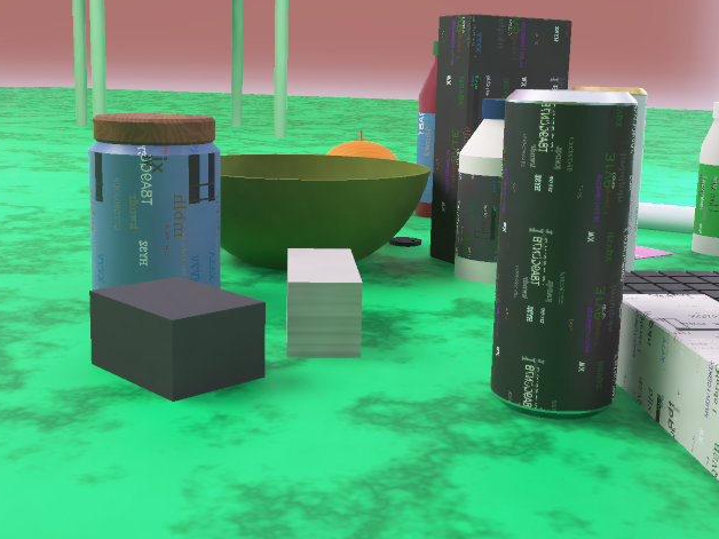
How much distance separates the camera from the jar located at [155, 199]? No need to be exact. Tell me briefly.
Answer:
52cm from the camera.
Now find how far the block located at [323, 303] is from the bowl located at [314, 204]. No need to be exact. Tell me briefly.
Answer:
About 16cm.
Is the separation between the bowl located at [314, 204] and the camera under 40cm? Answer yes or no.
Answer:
No
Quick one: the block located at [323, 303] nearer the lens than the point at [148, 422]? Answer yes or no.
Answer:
No
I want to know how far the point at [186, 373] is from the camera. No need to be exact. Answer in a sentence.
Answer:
I'd say 40cm.
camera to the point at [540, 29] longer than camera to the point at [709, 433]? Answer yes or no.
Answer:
Yes
